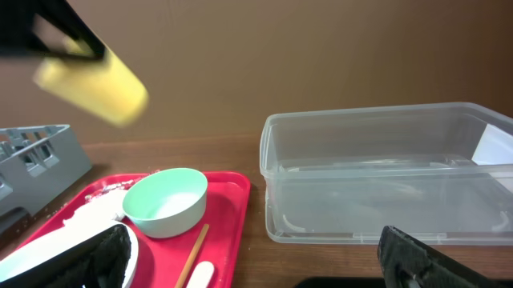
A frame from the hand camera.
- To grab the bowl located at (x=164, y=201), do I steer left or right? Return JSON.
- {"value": "left"}
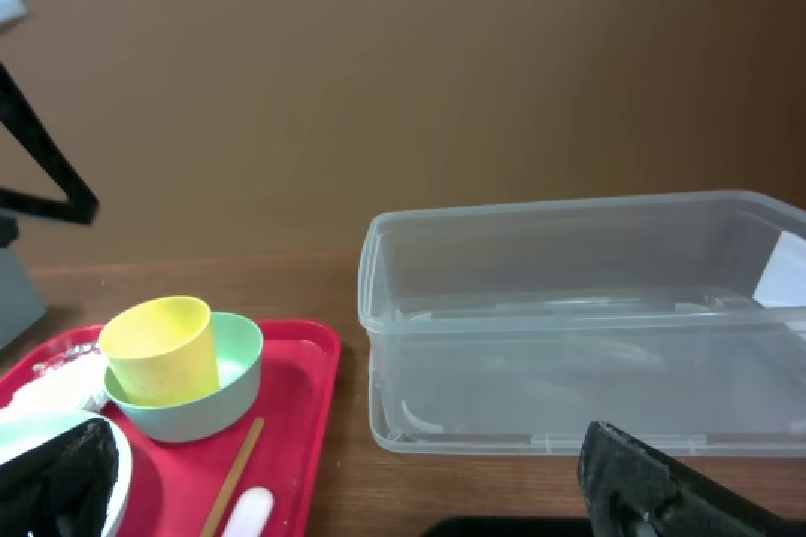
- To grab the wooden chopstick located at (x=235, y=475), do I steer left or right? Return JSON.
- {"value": "left"}
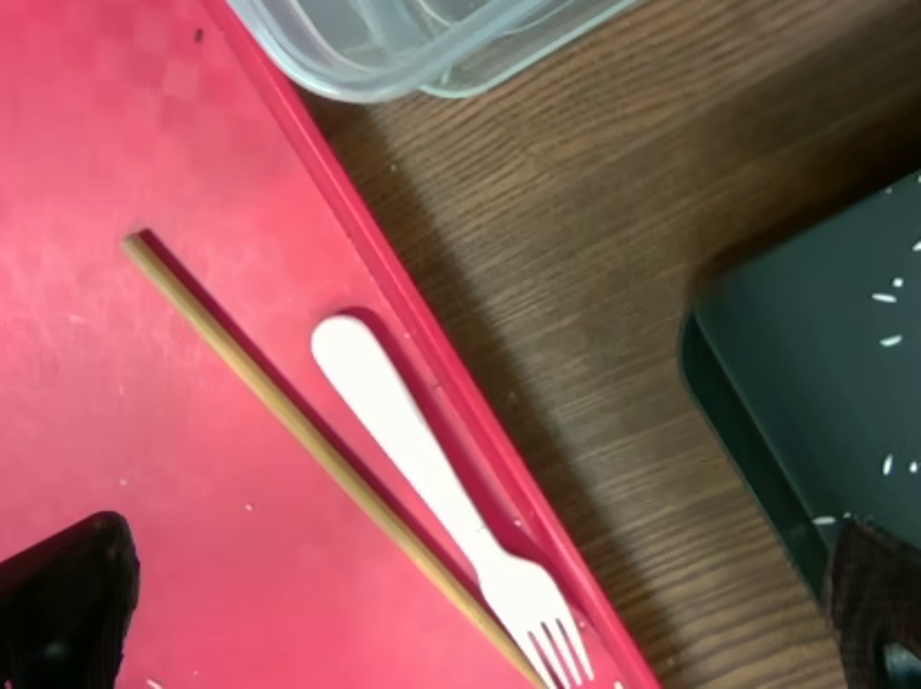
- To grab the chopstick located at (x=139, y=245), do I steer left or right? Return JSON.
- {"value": "left"}
